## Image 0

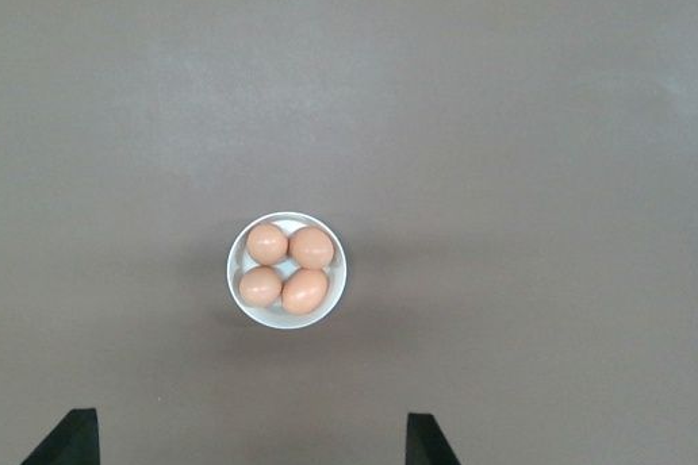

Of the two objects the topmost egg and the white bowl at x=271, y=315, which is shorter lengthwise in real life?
The topmost egg.
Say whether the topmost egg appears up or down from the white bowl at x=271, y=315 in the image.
Up.
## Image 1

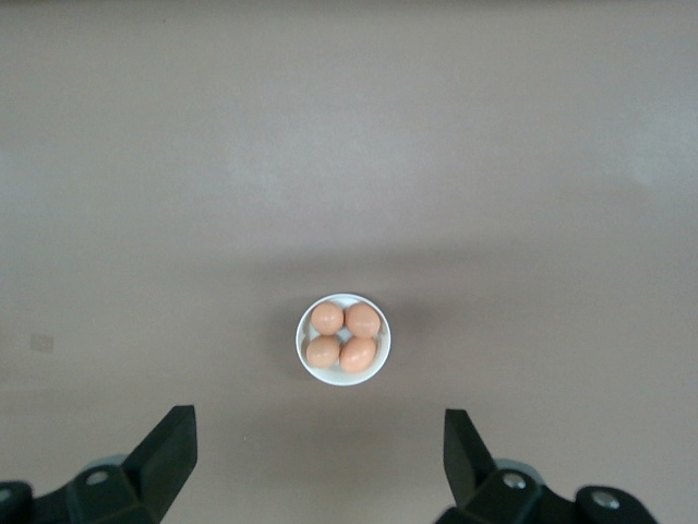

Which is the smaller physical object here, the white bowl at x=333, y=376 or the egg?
The egg.
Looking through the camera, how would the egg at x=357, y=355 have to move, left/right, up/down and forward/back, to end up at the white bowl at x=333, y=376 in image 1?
Left: 31 millimeters; down: 30 millimeters; forward: 13 millimeters.
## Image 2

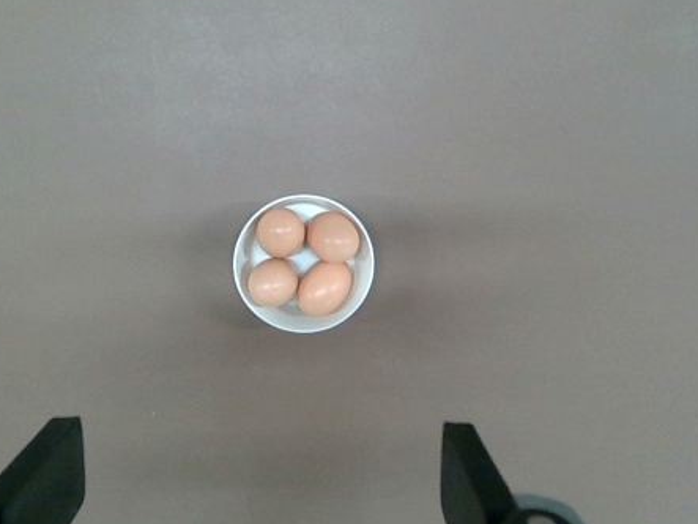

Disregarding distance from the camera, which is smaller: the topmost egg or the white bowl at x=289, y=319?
The topmost egg.
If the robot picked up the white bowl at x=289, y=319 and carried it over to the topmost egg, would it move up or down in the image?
Up.
